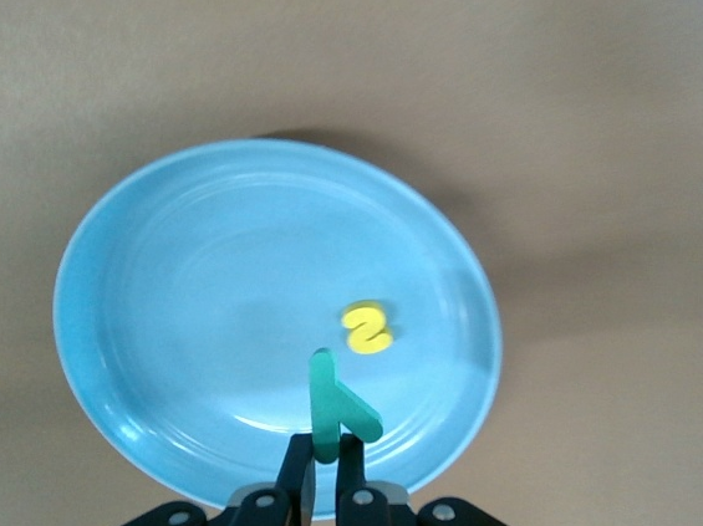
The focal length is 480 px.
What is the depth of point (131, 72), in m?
0.189
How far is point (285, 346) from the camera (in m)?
0.235
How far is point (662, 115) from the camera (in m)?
0.189
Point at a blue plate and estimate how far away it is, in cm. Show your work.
Position in the image: (218, 266)
Edges: (56, 338), (494, 301)
Size in pixels = sqrt((494 - 56)^2 + (338 - 301)^2) = 440 px
True size ≈ 19.2 cm
Distance from the camera = focal length * true size / size in pixels = 480 * 19.2 / 440 = 20.9 cm
